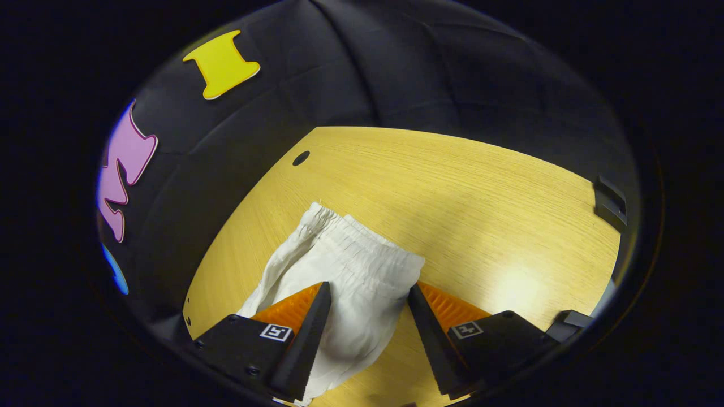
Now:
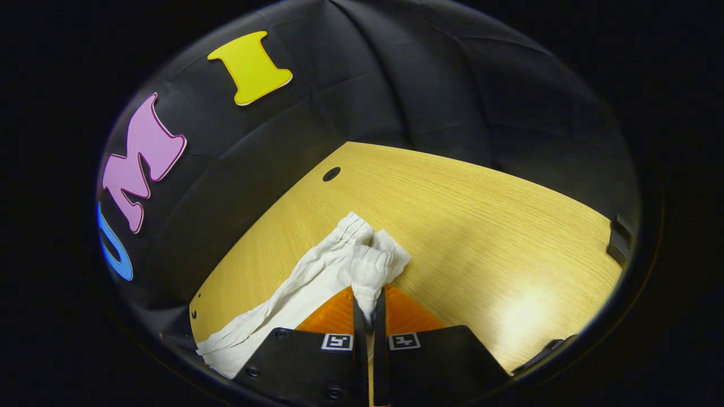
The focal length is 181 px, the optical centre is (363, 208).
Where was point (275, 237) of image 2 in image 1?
[250, 226]
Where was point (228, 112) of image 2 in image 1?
[197, 107]
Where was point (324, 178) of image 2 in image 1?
[294, 163]
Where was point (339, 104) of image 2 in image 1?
[306, 91]
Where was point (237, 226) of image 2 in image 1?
[214, 221]
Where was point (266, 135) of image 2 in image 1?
[234, 126]
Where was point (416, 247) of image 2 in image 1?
[389, 216]
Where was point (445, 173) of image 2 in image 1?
[413, 145]
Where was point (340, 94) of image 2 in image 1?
[307, 81]
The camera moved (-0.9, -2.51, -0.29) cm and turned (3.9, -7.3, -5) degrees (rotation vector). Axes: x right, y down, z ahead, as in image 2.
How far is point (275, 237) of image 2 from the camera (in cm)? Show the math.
Match in image 1: (250, 226)
Lens distortion: too large to triangulate
Depth ≈ 36.9 cm
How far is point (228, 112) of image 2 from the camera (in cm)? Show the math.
Match in image 1: (197, 107)
Lens distortion: too large to triangulate
Depth ≈ 31.1 cm
